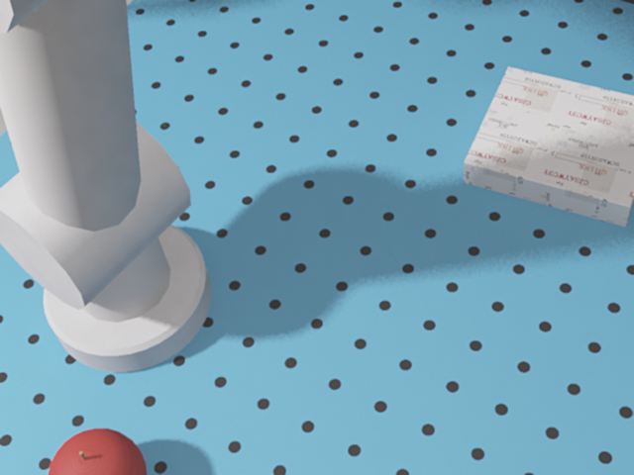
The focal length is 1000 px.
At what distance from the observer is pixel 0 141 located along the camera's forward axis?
3.242 ft

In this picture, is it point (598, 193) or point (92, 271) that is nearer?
point (92, 271)

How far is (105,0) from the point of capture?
50.0 cm

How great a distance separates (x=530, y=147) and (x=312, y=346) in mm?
262

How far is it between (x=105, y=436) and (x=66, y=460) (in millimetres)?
31

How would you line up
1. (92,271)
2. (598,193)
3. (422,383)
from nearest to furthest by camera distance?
1. (92,271)
2. (422,383)
3. (598,193)

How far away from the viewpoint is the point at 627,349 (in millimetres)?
785

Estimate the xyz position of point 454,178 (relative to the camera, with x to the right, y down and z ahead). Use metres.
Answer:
(0.124, -0.053, 0.902)

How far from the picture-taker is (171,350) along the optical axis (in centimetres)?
81.3

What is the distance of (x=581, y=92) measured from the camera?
0.91 meters

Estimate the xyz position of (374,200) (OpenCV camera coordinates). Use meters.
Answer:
(0.052, -0.033, 0.897)

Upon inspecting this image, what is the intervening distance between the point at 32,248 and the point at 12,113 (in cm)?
15.5

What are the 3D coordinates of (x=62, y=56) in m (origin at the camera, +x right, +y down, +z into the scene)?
(-0.131, -0.093, 0.513)

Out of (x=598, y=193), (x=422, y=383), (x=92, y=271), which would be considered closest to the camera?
(x=92, y=271)

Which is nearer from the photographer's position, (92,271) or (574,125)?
(92,271)

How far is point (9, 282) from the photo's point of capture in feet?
2.90

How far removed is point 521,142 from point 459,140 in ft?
0.22

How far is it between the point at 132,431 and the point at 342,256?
230 millimetres

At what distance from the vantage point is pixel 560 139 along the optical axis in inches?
34.62

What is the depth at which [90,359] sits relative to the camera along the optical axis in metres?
0.81

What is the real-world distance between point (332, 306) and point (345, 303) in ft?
0.04

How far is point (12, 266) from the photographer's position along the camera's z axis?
2.935 feet
